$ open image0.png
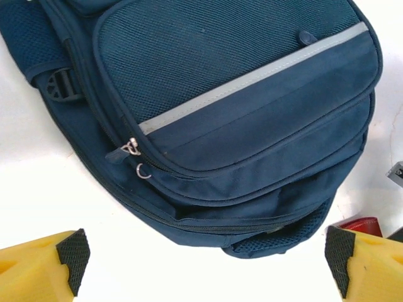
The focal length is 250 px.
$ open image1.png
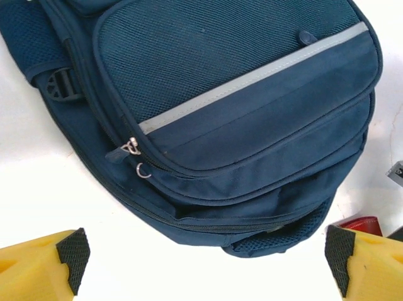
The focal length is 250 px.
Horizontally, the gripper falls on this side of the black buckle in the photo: right
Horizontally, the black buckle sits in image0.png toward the left.
